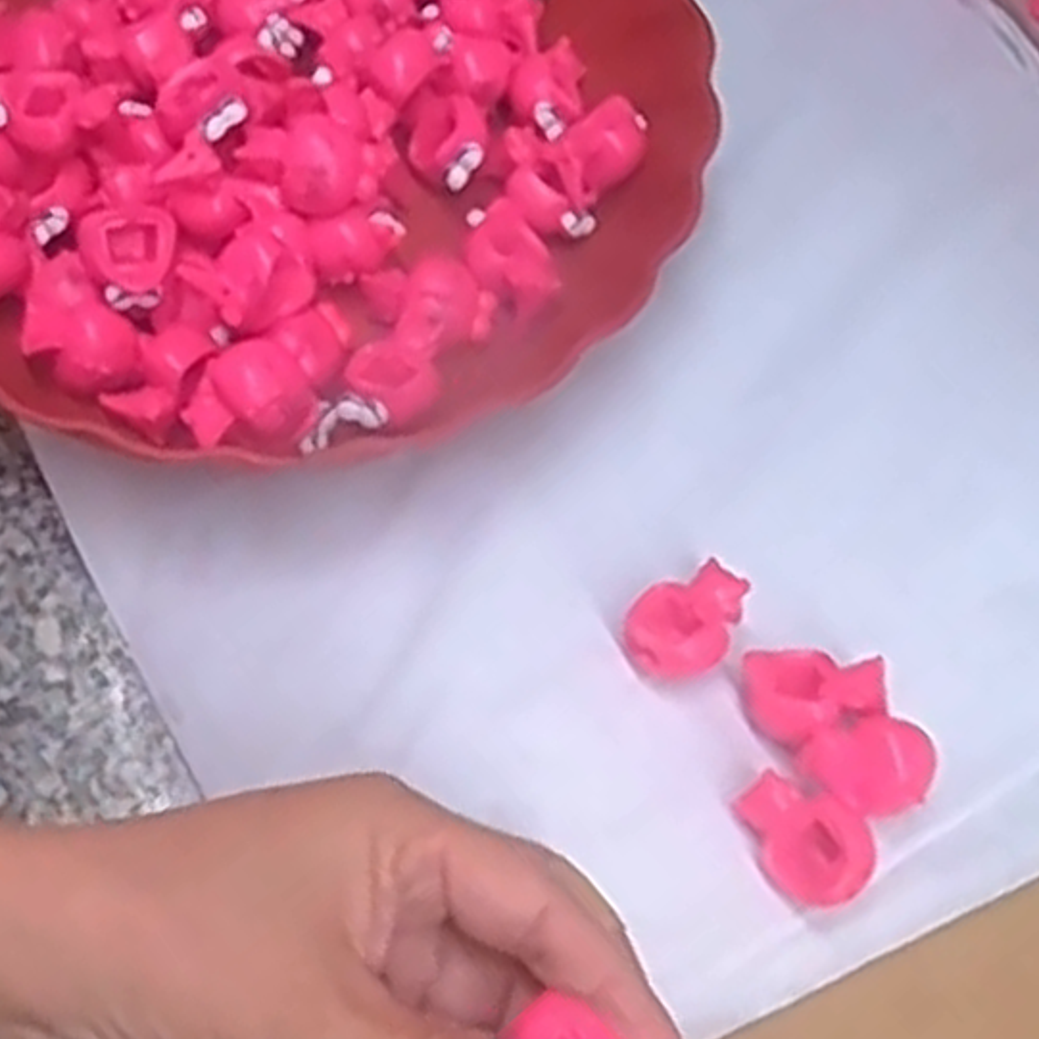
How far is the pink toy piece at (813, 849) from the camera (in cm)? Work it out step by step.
Opposite edges: (753, 782), (863, 891)
Physical size ≈ 3.6 cm
Apparent size = sqrt((863 - 753)^2 + (891 - 782)^2) = 155 px
Focal length ≈ 1380 px
Distance = focal length * physical size / apparent size = 1380 * 3.6 / 155 = 32.1 cm
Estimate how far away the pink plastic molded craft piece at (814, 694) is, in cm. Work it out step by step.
Opposite edges: (744, 701), (888, 701)
Physical size ≈ 3.6 cm
Apparent size = 888 - 744 = 144 px
Distance = focal length * physical size / apparent size = 1380 * 3.6 / 144 = 34.5 cm
